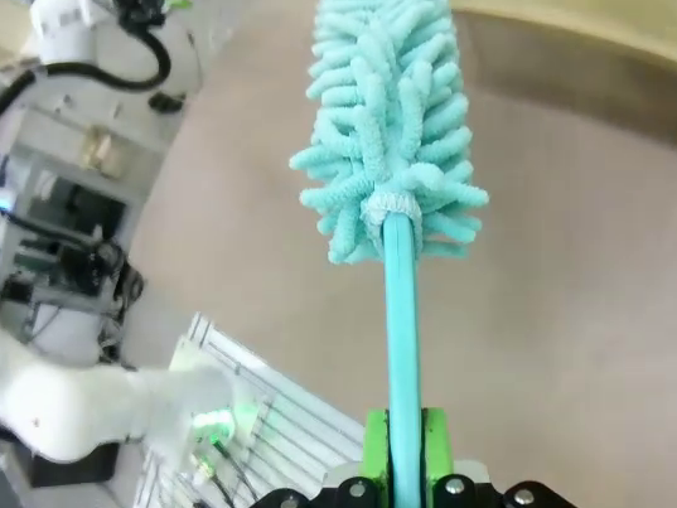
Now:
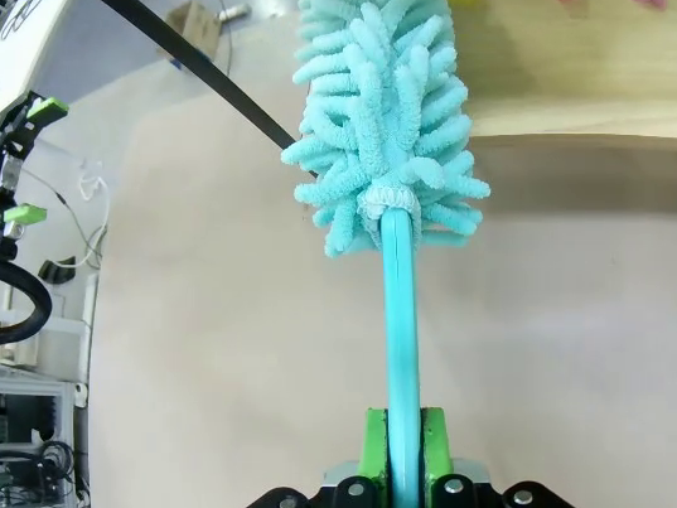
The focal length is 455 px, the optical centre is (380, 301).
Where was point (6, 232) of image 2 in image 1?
[163, 11]
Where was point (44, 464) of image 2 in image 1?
[95, 258]
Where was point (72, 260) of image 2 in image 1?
[183, 95]
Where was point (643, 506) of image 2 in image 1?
[509, 320]
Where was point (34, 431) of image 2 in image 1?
[98, 226]
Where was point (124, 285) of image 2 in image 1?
[222, 86]
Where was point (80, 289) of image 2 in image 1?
[180, 122]
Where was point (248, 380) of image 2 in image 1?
[281, 157]
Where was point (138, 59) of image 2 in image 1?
out of view
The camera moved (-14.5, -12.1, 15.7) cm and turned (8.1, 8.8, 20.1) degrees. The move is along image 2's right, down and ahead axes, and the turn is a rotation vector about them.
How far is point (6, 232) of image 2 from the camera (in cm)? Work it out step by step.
Same point in image 1: (163, 11)
Lens distortion: too large to triangulate
Estimated depth ≈ 27.0 cm
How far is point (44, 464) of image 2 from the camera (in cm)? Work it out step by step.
Same point in image 1: (95, 258)
Lens distortion: too large to triangulate
Estimated depth ≈ 140.5 cm
